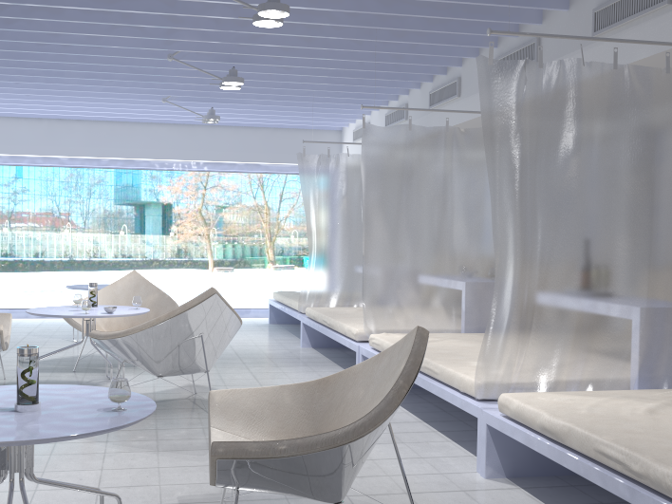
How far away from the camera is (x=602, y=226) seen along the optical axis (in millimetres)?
3879

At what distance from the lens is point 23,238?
38.8 ft

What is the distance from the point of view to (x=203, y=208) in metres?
12.4

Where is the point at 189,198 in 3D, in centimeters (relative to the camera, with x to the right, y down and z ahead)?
(-216, -78, 1233)

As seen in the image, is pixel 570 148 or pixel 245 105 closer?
pixel 570 148

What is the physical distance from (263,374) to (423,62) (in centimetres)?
279

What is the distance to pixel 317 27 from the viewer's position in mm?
5897

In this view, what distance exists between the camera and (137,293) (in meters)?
6.95

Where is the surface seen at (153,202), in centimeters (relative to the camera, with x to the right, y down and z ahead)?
(-266, -72, 1222)

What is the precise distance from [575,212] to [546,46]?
2.00 m

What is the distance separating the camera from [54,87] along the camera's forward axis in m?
8.17

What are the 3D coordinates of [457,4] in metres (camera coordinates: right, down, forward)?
(0.77, -1.56, 5.39)

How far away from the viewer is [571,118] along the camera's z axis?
12.5 ft

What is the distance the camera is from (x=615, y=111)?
390 centimetres

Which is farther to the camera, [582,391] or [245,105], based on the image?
[245,105]

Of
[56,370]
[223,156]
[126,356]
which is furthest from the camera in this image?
[223,156]

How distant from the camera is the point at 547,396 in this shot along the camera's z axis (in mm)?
3567

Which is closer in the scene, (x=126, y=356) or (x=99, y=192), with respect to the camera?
(x=126, y=356)

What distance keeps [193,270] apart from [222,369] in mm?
5920

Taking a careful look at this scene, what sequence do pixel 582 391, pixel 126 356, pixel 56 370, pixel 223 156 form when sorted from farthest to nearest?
pixel 223 156 → pixel 56 370 → pixel 126 356 → pixel 582 391

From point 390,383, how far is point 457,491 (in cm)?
100

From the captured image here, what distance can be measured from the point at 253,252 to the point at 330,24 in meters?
7.26

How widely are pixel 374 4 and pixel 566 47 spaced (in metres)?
1.20
